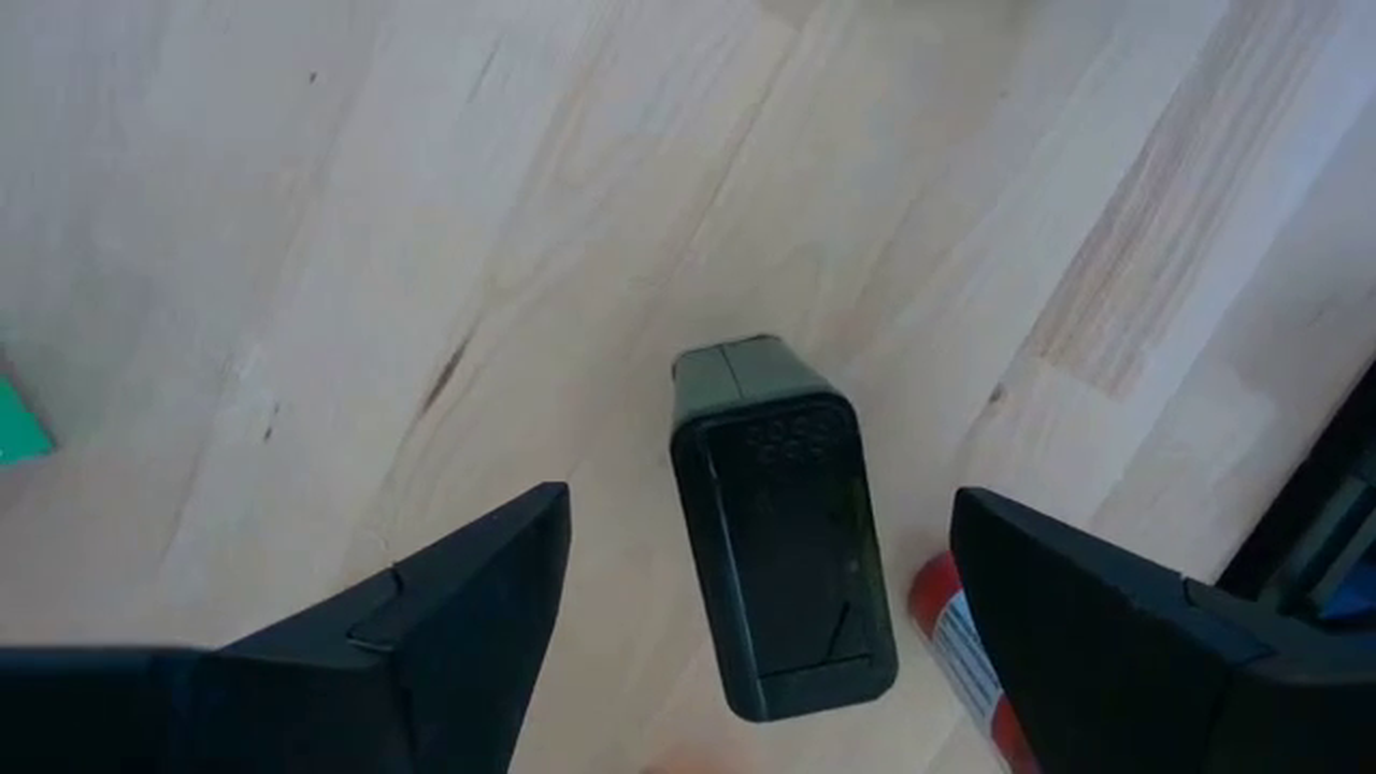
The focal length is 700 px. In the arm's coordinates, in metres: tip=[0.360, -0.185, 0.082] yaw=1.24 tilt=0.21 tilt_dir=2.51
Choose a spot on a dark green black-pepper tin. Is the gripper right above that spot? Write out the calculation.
Dark green black-pepper tin: at (783, 536)
Spot straight below the gripper: (754, 506)
Gap right in the image ≈ 0.005 m
Gap up in the image ≈ -0.005 m
Image right, in the arm's axes = (cos(yaw), sin(yaw)) = (cos(1.24), sin(1.24)) = (0.325, 0.946)
Image up, in the arm's axes = (-sin(yaw), cos(yaw)) = (-0.946, 0.325)
Move = gap right * image right + gap up * image up = 0.005 * (0.325, 0.946) + (-0.005) * (-0.946, 0.325) = (0.006, 0.003) m
Goal = tip + move = (0.360, -0.185) + (0.006, 0.003) = (0.366, -0.182) m
Distance to move = sqrt(0.006^2 + 0.003^2) = 0.007 m
Lined up (within 0.02 m)? 0.007 < 0.02, so yes
